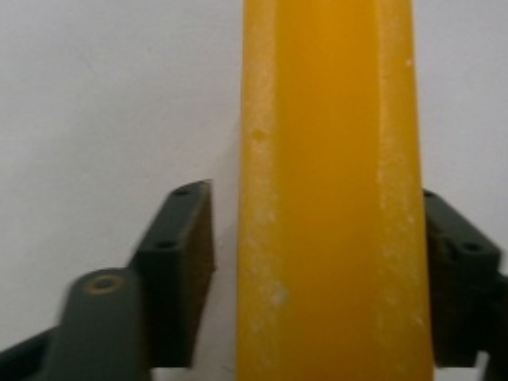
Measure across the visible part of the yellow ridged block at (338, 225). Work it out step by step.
Physical span ≈ 3.3 cm
Edge pixels: (241, 225), (422, 225)
Span in the image = 422 - 241 = 181 px
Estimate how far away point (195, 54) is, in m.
0.138
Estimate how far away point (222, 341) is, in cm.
12.3
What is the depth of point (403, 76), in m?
0.081
